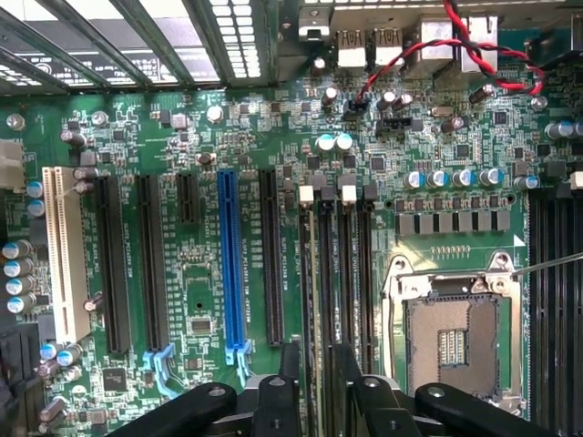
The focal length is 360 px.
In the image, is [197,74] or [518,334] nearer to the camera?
[197,74]

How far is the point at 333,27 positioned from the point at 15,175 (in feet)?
0.56

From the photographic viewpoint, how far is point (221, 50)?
14.0cm

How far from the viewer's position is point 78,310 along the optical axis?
17.8 centimetres

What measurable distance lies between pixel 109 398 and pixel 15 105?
0.526 feet

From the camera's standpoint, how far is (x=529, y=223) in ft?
0.63

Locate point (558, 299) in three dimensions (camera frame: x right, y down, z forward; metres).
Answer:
(0.145, 0.042, 0.192)

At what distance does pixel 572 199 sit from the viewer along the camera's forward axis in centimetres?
18.7

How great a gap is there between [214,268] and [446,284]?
4.90 inches

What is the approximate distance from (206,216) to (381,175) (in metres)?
0.09

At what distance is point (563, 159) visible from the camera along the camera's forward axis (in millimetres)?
191

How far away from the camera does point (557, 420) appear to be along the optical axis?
196 millimetres

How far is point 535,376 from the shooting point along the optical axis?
0.644 ft

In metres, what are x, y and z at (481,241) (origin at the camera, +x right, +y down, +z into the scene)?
(0.103, 0.010, 0.192)

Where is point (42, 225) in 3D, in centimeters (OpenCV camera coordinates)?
(-12.6, 0.1, 18.0)

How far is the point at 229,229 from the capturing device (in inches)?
7.27

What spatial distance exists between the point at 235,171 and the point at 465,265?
0.433 feet

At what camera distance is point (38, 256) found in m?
0.18

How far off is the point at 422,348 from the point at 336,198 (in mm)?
94
